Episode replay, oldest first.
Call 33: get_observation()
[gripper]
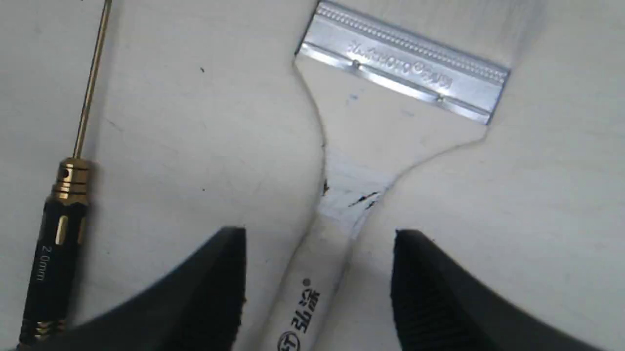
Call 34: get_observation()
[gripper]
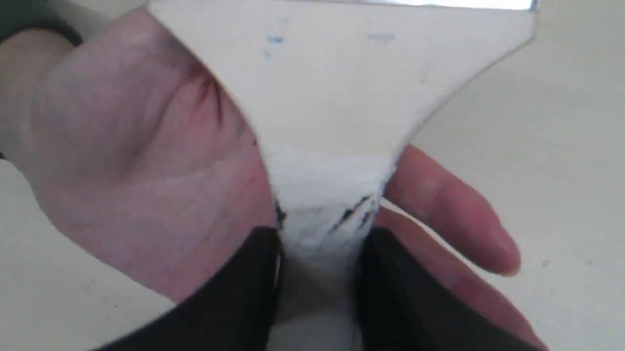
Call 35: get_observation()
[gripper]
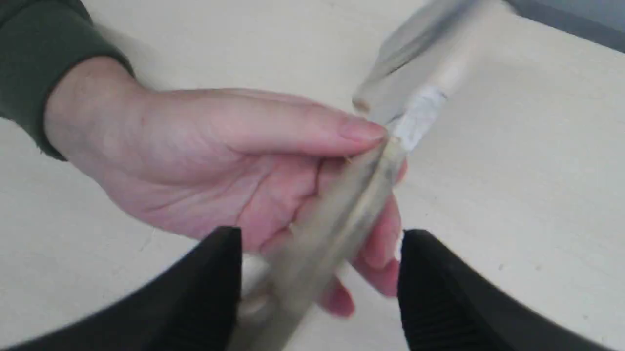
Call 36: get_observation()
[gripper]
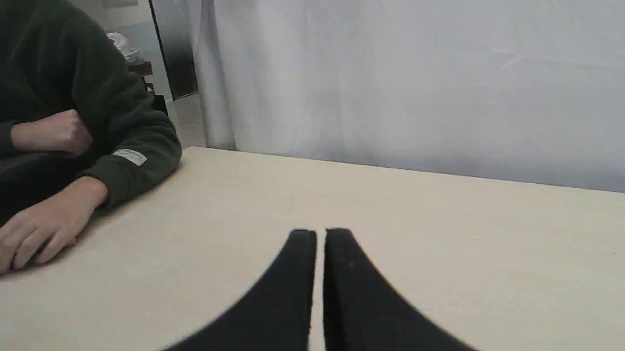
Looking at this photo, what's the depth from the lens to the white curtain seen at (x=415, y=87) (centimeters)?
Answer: about 72.3 cm
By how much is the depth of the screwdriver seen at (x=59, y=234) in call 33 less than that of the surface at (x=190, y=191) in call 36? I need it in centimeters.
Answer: 60.8 cm
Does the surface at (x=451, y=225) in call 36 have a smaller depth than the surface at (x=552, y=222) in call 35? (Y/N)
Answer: N
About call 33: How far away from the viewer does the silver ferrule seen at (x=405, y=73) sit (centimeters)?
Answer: about 20.1 cm
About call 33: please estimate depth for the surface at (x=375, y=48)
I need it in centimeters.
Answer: about 20.2 cm
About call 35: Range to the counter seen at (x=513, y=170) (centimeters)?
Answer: about 30.5 cm
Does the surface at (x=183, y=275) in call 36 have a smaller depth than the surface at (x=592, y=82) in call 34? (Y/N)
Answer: N
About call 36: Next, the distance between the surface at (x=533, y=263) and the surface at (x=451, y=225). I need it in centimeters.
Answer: about 11.7 cm
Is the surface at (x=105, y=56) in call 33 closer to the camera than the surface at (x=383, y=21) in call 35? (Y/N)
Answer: Y
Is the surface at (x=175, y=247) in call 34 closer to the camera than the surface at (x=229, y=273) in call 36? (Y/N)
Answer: Y
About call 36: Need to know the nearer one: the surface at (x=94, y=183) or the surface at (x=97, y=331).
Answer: the surface at (x=97, y=331)
